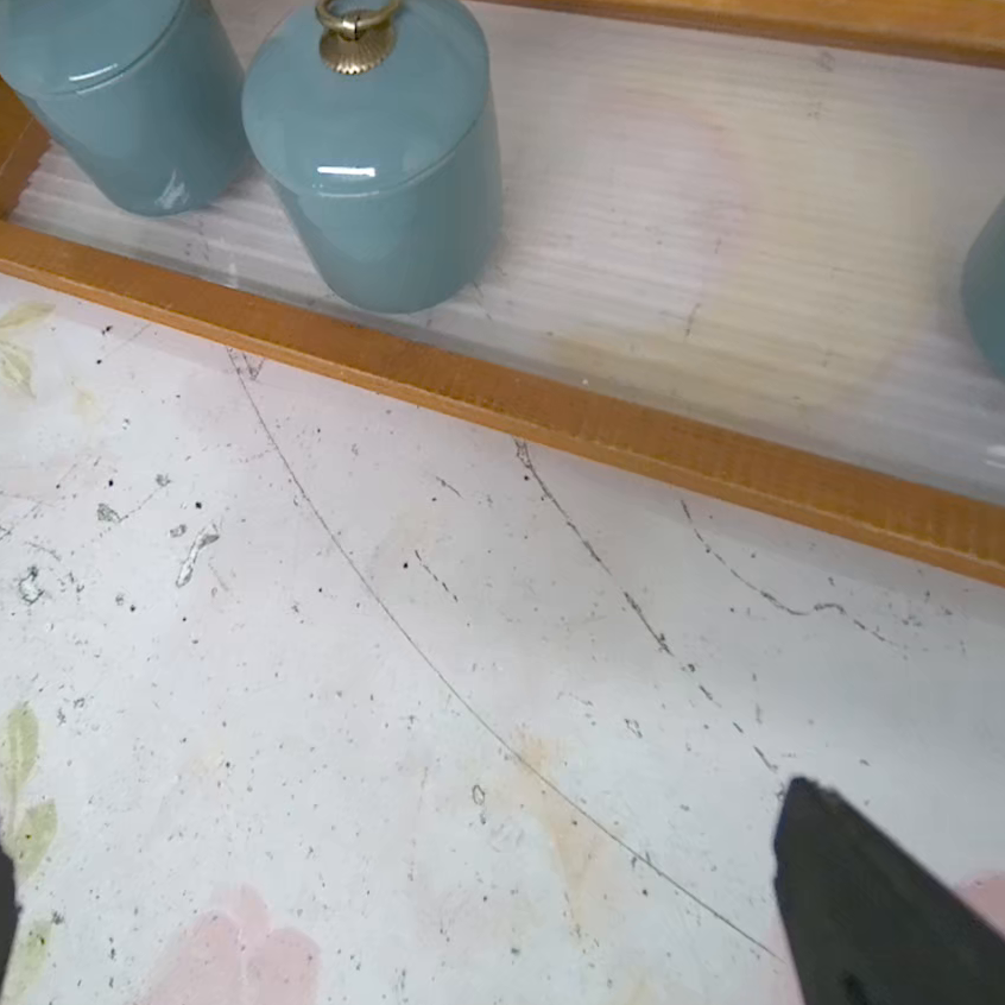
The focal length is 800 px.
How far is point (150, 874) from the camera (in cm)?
25.7
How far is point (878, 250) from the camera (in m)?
0.28
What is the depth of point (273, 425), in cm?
30.6
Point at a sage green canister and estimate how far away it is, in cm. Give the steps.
Pixel: (370, 81)
Endpoints: (257, 159), (496, 133)
Span in the image = sqrt((496 - 257)^2 + (159 - 133)^2) = 240 px
True span ≈ 7.0 cm
Distance = focal length * true span / span in the image = 800 * 7.0 / 240 = 23.3 cm
